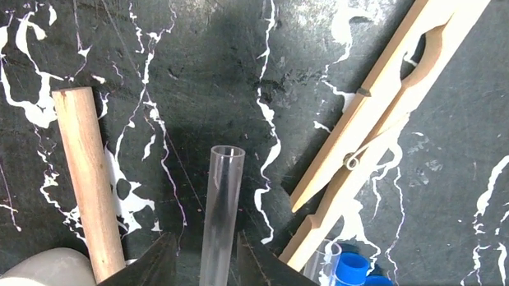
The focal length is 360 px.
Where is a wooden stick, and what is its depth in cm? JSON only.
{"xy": [76, 110], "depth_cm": 12.9}
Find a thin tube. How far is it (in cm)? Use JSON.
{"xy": [226, 155], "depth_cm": 12.8}
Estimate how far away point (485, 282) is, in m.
0.157
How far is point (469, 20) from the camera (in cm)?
10.7
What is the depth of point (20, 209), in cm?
16.4
